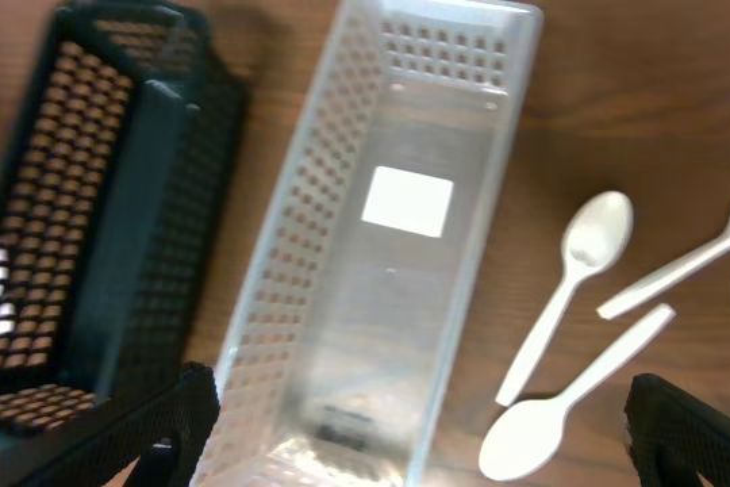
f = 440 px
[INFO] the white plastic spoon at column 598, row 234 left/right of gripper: right
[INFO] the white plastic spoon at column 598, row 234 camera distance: 31cm
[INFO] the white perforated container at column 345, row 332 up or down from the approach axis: down
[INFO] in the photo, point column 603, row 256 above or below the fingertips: above
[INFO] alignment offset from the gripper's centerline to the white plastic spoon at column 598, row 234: 13cm right and 5cm down
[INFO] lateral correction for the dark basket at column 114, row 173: left
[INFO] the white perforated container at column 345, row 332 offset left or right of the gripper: 6cm left
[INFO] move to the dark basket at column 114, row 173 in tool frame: 26cm left, 3cm down and 29cm forward
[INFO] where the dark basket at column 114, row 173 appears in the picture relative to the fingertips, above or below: above
